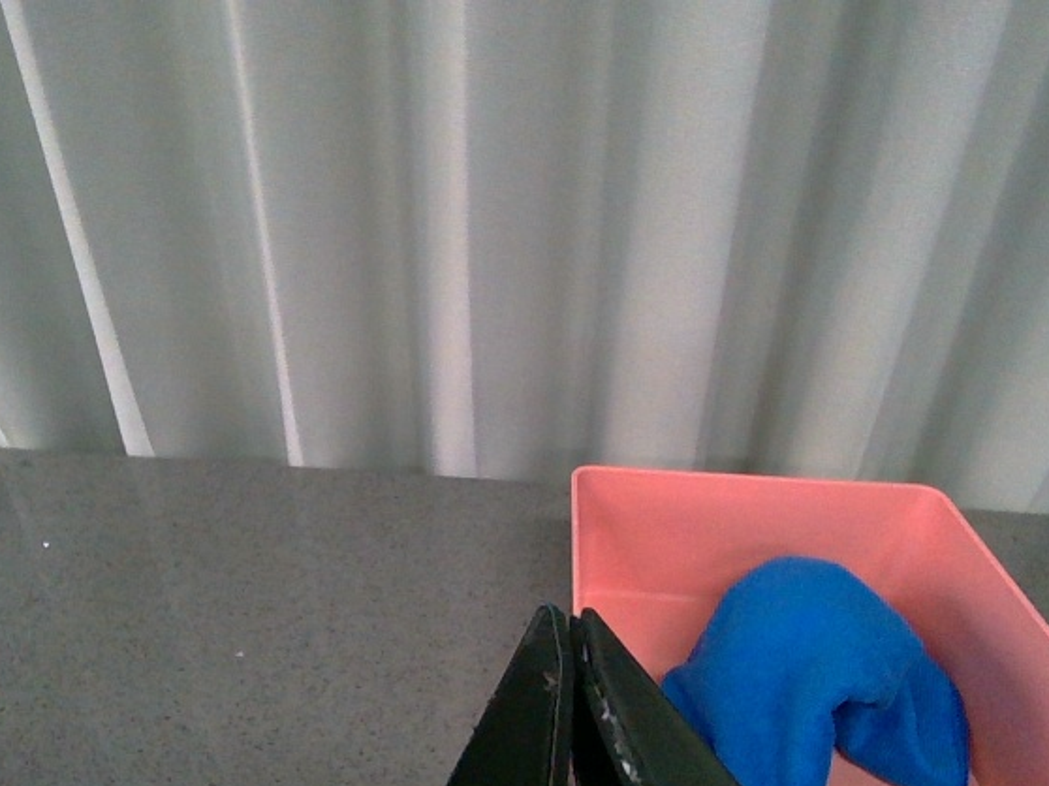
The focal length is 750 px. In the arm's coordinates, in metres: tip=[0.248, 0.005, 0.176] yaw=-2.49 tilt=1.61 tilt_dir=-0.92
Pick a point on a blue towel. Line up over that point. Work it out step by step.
Blue towel: at (816, 687)
Spot straight below the gripper: below the image
Gap right in the image ≈ 0.157 m
Gap up in the image ≈ 0.202 m
Image right, in the arm's axes = (cos(yaw), sin(yaw)) = (cos(-2.49), sin(-2.49)) = (-0.795, -0.606)
Image up, in the arm's axes = (-sin(yaw), cos(yaw)) = (0.606, -0.795)
Move = gap right * image right + gap up * image up = 0.157 * (-0.795, -0.606) + 0.202 * (0.606, -0.795) = (-0.002, -0.256) m
Target = tip + move = (0.248, 0.005) + (-0.002, -0.256) = (0.246, -0.251) m
Length of the move = sqrt((-0.002)^2 + (-0.256)^2) = 0.256 m
Lined up before moving (within 0.02 m)? 0.256 >= 0.02, so no
